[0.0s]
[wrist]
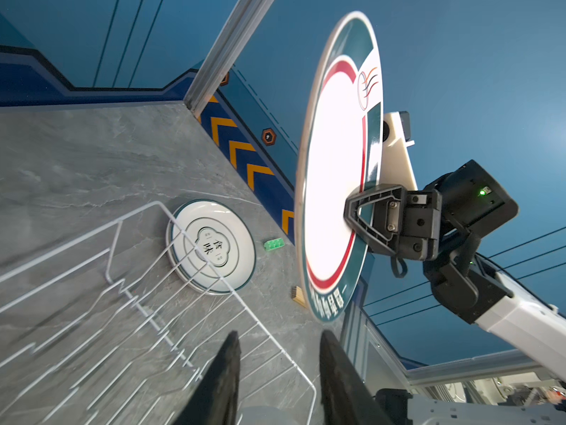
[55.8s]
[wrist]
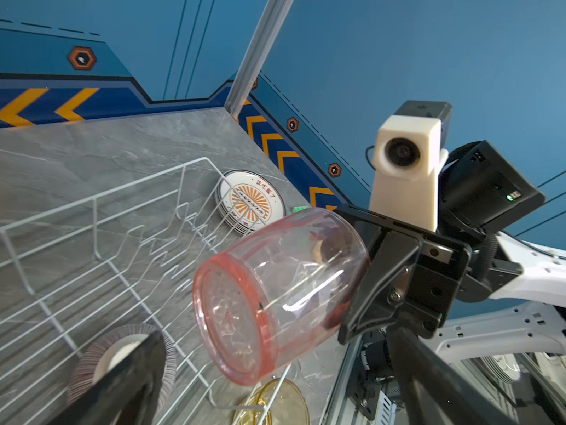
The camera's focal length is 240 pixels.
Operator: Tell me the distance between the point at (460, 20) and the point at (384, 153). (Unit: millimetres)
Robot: 571 millimeters
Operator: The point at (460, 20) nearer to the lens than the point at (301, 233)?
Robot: no
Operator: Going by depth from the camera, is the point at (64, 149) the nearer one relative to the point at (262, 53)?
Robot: yes
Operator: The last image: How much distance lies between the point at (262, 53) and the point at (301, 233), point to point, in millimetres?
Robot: 745 millimeters
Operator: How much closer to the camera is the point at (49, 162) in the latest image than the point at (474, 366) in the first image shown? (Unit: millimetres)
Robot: 253 millimeters
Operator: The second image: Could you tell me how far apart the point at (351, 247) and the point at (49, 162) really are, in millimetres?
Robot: 522 millimeters
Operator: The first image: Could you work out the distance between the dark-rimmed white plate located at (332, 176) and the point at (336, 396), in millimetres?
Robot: 127 millimeters
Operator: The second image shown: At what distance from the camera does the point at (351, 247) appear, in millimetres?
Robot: 156 millimeters
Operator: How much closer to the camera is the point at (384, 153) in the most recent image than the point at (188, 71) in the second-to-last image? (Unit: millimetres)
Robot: 438 millimeters
